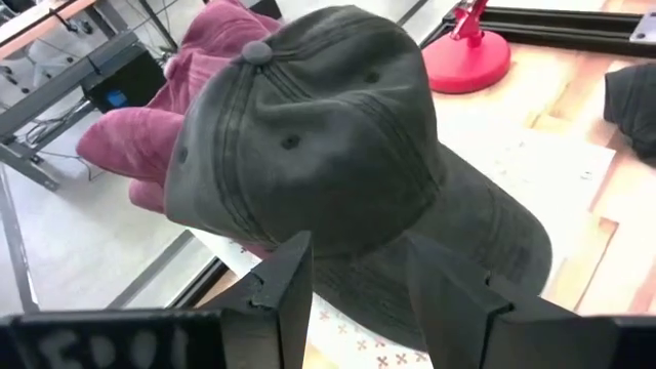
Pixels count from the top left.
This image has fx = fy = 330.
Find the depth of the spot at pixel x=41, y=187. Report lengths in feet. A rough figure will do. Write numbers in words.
eight feet
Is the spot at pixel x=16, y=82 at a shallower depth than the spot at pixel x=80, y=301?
no
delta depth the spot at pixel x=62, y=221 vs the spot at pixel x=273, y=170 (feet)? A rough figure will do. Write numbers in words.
seven feet
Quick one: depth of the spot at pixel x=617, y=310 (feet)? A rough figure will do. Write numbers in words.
one foot
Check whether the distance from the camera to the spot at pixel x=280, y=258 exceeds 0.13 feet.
yes
